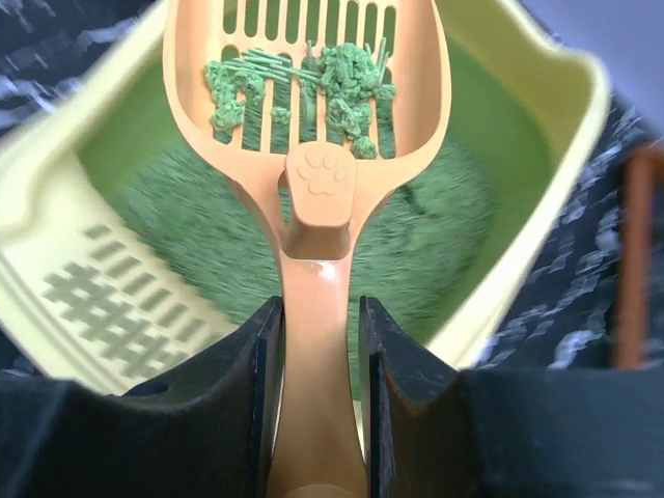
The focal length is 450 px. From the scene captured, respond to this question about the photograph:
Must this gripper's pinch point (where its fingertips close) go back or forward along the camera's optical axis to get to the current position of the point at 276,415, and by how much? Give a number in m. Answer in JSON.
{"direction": "back", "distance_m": 0.033}

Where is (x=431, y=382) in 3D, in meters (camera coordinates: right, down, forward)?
(0.017, 0.023, 0.077)

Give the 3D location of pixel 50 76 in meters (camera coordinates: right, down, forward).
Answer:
(-0.222, -0.137, 0.360)

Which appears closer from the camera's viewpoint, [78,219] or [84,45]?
[78,219]

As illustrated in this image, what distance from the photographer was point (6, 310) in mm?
220

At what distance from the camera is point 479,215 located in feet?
1.236

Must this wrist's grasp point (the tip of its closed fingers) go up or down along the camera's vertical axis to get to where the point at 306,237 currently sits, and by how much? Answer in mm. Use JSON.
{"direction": "up", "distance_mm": 22}

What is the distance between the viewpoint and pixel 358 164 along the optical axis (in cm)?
14.5

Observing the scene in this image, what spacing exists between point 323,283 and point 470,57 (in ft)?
0.986

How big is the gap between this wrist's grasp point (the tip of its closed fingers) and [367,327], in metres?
0.038

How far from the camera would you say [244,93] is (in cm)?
17.0

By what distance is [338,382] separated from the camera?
0.386 feet

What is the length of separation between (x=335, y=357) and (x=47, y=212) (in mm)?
189

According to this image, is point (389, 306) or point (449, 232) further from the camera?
point (449, 232)

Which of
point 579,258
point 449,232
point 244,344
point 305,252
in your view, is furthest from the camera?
point 579,258

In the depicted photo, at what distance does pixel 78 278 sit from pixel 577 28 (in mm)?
583

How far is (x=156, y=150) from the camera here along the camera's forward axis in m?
0.343

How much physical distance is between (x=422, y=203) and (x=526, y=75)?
0.120 meters

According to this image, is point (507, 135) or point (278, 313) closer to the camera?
point (278, 313)

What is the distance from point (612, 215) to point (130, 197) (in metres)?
0.447

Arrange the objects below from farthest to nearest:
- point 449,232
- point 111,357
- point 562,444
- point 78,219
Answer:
1. point 449,232
2. point 78,219
3. point 111,357
4. point 562,444

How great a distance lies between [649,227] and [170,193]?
459 mm

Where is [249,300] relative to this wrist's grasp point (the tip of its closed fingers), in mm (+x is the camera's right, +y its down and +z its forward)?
(-54, 17, 168)

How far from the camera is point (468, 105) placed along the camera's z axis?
38.0cm

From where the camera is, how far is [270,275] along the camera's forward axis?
0.327 meters

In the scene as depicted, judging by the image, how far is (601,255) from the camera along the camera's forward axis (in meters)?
0.424

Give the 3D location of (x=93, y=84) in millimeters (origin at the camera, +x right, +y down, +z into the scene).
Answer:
(-126, -87, 241)
